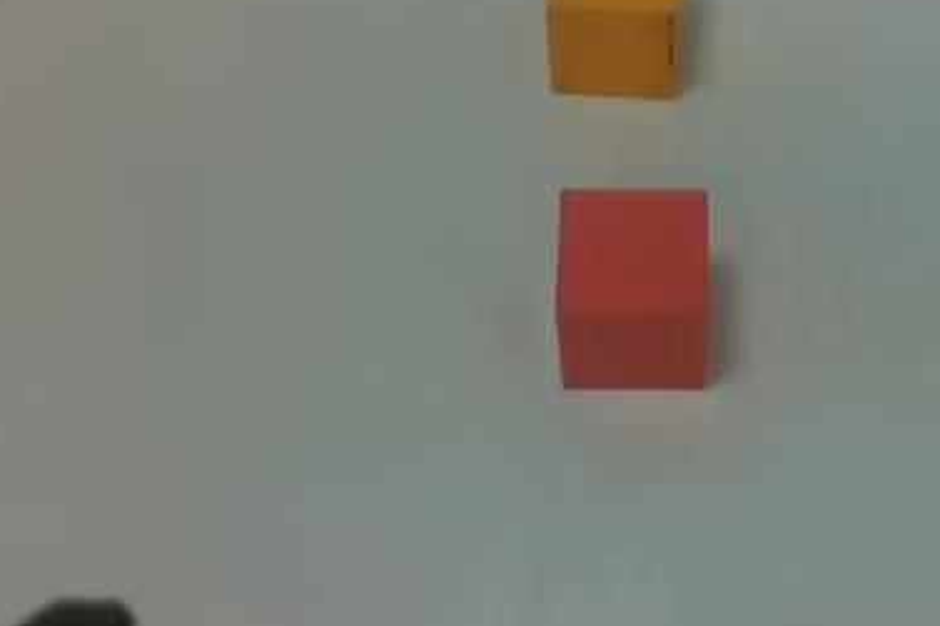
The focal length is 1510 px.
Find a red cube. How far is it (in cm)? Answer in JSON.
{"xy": [632, 245], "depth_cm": 39.9}
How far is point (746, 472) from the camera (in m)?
0.40
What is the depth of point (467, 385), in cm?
41.8
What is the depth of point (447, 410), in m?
0.41
